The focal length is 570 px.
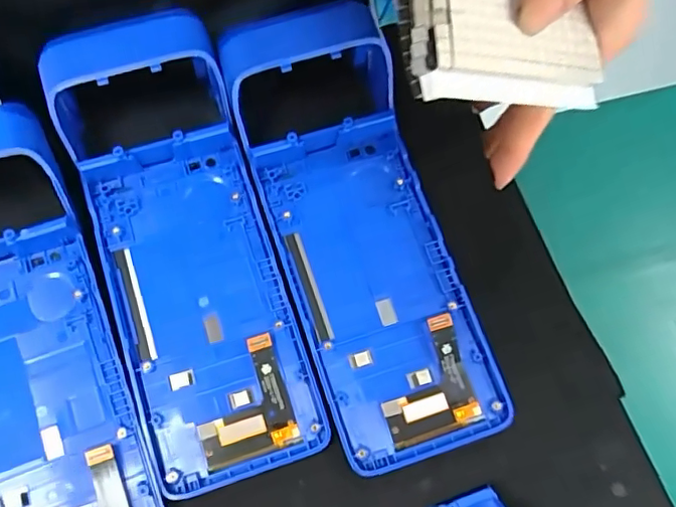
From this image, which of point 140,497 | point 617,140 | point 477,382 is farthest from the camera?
point 617,140

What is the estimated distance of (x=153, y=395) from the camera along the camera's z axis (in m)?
0.257

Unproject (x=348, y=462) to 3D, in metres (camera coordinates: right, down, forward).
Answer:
(0.004, 0.095, 0.256)

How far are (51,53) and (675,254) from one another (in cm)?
71.1

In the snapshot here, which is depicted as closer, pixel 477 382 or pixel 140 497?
pixel 140 497

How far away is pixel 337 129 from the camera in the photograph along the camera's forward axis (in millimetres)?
295

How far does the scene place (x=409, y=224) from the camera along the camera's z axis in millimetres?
297

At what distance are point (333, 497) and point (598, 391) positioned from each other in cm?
15.5

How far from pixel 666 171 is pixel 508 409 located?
61.4cm

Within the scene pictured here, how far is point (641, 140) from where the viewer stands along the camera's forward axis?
31.02 inches

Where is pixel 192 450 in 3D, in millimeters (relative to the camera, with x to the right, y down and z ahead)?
(-66, 89, 252)

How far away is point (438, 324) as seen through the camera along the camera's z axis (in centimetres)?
27.4

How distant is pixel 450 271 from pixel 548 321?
0.081m

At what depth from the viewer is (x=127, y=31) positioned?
10.26 inches

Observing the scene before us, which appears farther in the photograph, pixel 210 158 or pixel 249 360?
pixel 210 158

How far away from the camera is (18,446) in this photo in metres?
0.246

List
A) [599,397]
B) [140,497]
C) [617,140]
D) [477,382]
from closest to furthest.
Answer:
[140,497], [477,382], [599,397], [617,140]

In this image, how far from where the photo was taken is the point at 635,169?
79.8 centimetres

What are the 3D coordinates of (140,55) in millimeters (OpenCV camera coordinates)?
(-91, -90, 259)

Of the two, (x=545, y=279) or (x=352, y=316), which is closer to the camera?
(x=352, y=316)

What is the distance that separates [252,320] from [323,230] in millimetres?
58

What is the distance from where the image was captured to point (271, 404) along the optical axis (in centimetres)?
26.1

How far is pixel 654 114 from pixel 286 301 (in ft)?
2.264
